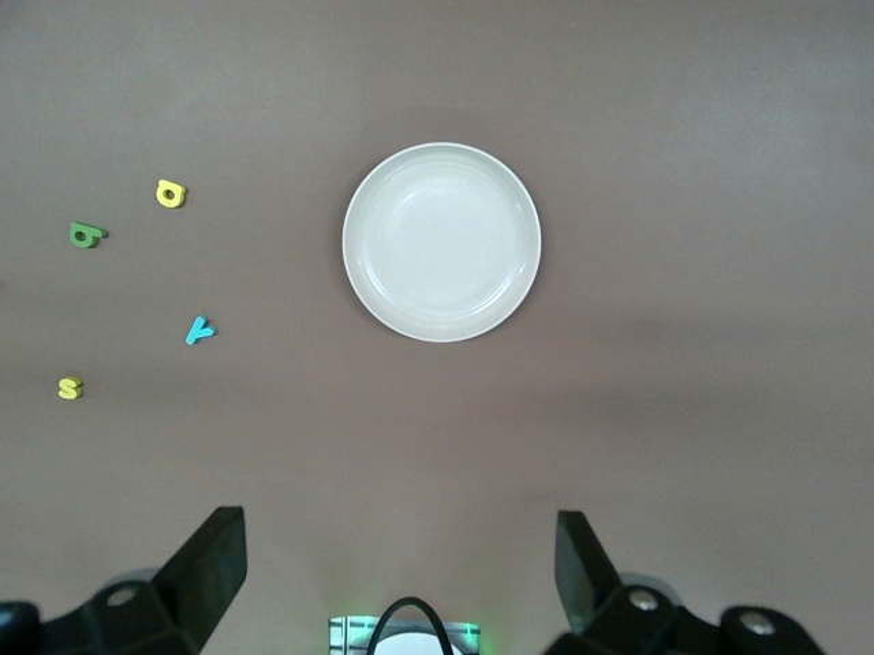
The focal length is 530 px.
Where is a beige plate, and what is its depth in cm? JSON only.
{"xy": [441, 242], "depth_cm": 54.5}
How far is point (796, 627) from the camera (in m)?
0.096
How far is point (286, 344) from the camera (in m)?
0.580
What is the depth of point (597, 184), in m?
0.532
